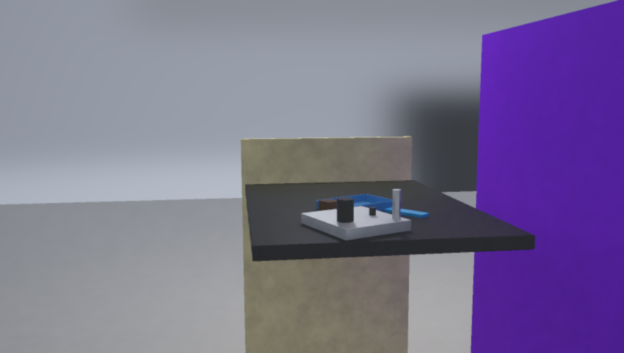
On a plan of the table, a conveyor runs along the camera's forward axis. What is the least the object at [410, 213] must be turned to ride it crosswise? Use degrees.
43
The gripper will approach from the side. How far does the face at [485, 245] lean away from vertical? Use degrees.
0
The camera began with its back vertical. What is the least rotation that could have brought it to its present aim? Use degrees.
8
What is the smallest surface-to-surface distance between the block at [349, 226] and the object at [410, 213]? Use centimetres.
6.8
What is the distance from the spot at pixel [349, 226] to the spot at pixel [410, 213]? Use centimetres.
25.1
